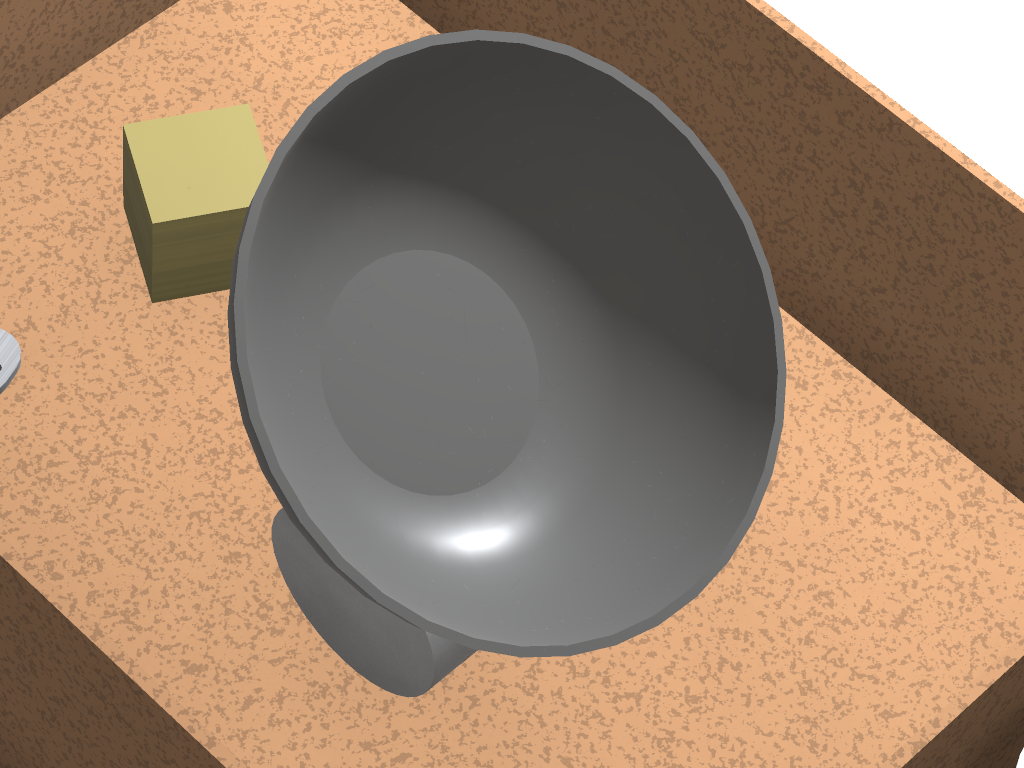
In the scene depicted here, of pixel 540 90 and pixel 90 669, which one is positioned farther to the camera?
pixel 540 90

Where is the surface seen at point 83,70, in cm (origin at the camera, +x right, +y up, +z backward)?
(-14.4, 10.5, -117.7)

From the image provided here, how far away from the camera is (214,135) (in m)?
1.112

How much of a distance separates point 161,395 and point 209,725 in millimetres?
120

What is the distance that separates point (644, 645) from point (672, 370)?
0.307ft

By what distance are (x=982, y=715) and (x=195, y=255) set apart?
30.9cm

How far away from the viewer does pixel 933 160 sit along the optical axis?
1.040 m

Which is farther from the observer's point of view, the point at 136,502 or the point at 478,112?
the point at 136,502

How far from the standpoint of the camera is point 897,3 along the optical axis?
4.038ft

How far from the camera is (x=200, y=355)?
3.647 feet

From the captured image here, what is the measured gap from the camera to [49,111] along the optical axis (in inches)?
45.86

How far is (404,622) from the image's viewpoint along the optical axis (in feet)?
3.294

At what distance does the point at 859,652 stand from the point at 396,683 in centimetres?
14.4

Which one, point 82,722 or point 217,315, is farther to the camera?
point 217,315

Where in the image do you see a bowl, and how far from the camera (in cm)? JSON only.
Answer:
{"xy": [507, 344], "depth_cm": 101.7}

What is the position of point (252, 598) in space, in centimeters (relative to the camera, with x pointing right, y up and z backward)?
(-7.8, -6.5, -106.0)

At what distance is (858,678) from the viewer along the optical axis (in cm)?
106.2

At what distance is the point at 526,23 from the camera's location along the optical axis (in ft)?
3.798
